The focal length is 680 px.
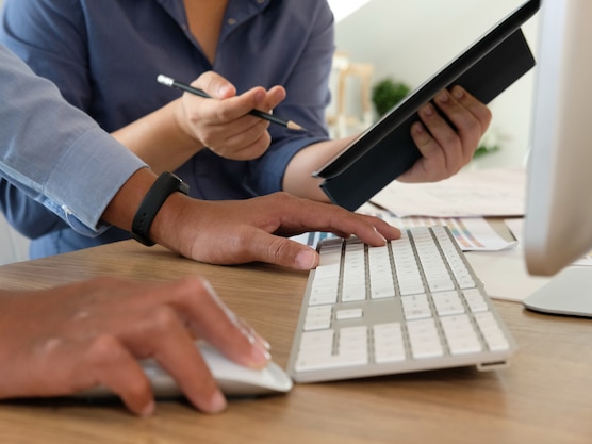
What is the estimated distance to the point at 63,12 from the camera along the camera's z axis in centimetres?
98

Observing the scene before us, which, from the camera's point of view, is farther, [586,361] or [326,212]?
[326,212]

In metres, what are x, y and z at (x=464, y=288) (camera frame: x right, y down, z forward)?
(0.12, 0.05, 0.47)

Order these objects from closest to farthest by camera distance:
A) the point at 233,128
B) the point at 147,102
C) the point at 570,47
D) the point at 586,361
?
the point at 570,47 < the point at 586,361 < the point at 233,128 < the point at 147,102

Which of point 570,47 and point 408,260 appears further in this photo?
point 408,260

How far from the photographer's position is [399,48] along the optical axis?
560cm

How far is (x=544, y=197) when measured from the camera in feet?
1.16

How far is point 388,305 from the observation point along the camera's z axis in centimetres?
45

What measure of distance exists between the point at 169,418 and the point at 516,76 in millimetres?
646

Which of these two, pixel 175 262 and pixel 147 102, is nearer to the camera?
pixel 175 262

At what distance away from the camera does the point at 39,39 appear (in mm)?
976

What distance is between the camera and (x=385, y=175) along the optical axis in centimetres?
79

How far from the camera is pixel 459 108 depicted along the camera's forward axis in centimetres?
85

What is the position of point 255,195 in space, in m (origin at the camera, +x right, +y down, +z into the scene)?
(-0.07, -0.05, 1.18)

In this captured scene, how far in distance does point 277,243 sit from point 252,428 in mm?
311

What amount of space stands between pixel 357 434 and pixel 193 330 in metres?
0.10

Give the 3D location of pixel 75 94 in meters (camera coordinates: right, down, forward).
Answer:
(-0.32, -0.19, 0.98)

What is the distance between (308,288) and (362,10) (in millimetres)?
4588

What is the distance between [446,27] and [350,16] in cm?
95

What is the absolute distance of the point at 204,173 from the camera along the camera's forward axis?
1115mm

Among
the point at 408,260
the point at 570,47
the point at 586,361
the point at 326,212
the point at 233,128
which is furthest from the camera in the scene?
the point at 233,128

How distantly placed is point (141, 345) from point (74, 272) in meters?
0.33

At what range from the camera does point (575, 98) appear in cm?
35
